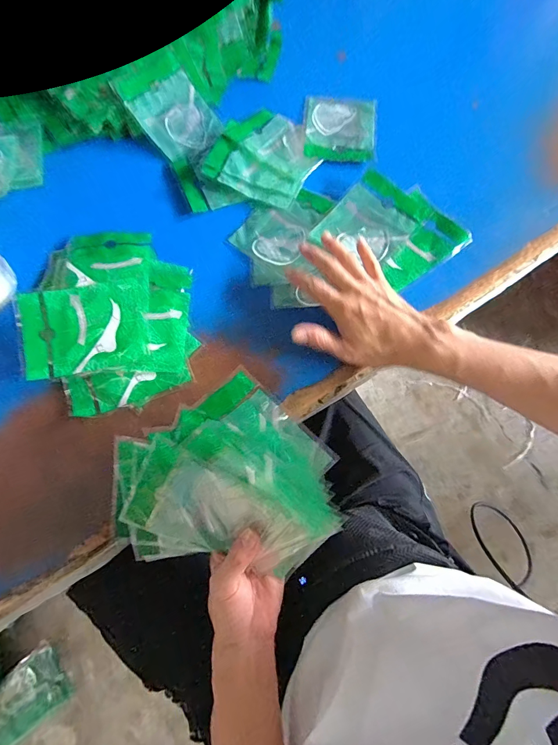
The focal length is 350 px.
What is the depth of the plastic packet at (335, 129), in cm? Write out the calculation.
Opposite edges: (304, 129), (375, 129)
Real span ≈ 10.6 cm
Apparent span = 375 - 304 = 71 px
Distance from the camera = focal length · real span / apparent span = 350 · 10.6 / 71 = 52.3 cm
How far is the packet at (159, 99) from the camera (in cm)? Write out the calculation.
Opposite edges: (133, 62), (201, 157)
Real span ≈ 16.8 cm
Apparent span = √((201 - 133)² + (157 - 62)²) = 117 px
Distance from the camera = focal length · real span / apparent span = 350 · 16.8 / 117 = 50.3 cm
